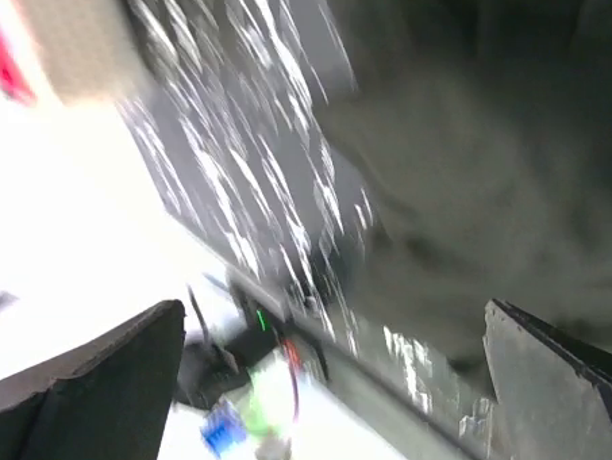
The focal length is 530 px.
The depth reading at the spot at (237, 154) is 48.4cm.
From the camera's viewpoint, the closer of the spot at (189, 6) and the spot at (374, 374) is the spot at (189, 6).
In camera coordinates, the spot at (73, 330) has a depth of 88.9cm.
